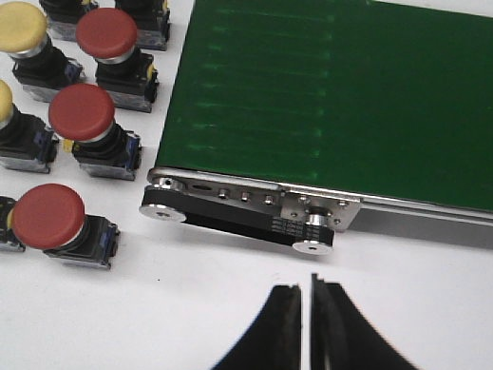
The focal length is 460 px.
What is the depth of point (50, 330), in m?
0.312
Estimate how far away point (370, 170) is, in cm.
29.1
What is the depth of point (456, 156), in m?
0.299
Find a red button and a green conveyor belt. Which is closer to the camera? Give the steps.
Red button: pixel (49, 216), depth ≈ 26.2 cm
Green conveyor belt: pixel (457, 109), depth ≈ 31.0 cm
Depths: 26.2 < 31.0
Closer to the camera: red button
